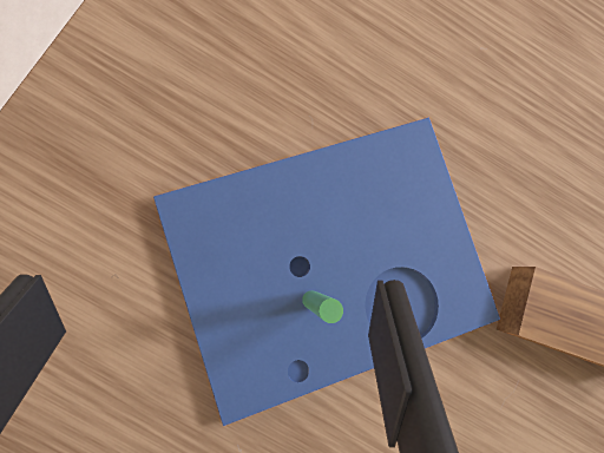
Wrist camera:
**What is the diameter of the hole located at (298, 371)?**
1 centimetre

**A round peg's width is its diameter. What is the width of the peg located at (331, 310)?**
1 centimetre

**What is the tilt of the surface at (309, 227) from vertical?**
90°

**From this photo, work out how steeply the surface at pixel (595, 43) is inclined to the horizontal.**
0°

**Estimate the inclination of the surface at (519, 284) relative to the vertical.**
0°

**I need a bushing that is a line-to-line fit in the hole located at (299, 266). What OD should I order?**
1 centimetre

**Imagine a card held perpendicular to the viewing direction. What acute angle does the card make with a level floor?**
9°

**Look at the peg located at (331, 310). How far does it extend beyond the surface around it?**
5 centimetres

